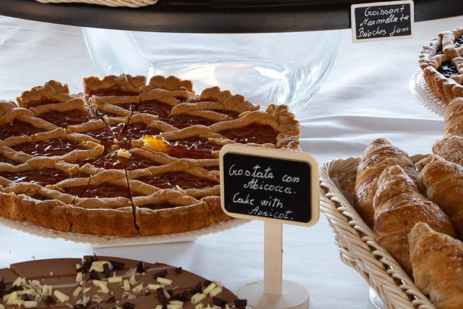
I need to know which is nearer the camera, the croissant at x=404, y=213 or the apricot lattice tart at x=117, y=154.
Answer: The croissant
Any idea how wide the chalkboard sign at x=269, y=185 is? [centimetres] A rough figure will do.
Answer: 8 cm
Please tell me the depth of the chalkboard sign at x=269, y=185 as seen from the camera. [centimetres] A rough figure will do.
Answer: 117 cm
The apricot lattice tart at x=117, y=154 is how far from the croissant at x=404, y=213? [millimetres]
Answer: 353 mm
